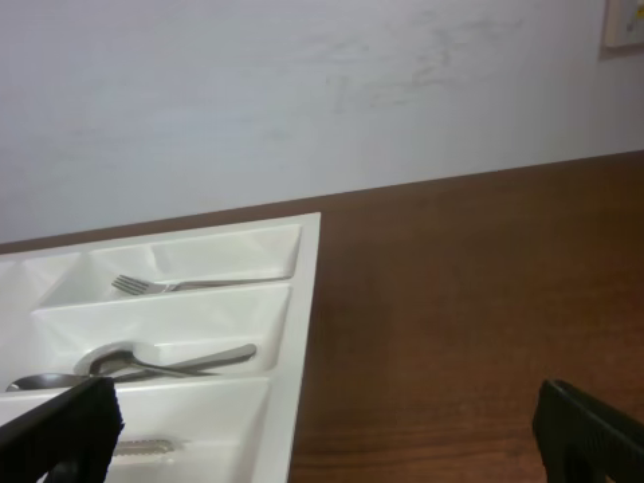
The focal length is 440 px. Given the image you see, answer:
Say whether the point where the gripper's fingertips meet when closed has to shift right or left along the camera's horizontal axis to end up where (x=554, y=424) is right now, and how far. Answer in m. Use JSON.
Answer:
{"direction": "right", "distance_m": 0.047}

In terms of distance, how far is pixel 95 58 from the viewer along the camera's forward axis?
1.840 ft

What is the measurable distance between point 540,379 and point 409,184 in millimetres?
371

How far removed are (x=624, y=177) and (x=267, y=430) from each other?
52.8cm

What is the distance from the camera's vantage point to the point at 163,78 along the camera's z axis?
1.876 feet

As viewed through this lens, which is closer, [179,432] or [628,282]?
[179,432]

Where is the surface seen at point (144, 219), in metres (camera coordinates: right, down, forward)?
(-0.274, -0.034, 0.670)

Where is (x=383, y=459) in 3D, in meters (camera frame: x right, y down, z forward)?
(0.037, 0.133, 0.264)

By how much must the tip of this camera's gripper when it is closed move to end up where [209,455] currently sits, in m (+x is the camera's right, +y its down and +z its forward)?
(-0.073, 0.106, 0.189)

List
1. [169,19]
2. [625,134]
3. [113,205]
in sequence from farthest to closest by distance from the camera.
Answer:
[113,205] > [625,134] > [169,19]

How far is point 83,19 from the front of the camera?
1.771ft

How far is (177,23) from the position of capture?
54.1cm

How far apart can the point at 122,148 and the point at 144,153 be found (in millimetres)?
30

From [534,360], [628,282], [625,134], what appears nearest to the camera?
[534,360]

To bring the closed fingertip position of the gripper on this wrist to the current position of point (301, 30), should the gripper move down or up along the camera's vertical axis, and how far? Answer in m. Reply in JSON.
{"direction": "up", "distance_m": 0.300}

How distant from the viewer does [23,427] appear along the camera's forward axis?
0.069m

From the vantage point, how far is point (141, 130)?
605mm

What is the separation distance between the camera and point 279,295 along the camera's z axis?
37.1cm

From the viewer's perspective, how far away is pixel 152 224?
25.94 inches

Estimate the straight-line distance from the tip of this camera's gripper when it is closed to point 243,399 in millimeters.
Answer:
198

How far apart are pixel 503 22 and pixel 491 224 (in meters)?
0.260

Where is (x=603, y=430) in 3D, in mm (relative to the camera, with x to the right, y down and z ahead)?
(47, 31, 72)

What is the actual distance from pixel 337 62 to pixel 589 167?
360 millimetres

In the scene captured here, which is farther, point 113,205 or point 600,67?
point 113,205

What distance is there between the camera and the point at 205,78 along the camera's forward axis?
22.52 inches

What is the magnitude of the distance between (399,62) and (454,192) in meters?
0.183

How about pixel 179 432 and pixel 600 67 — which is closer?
pixel 179 432
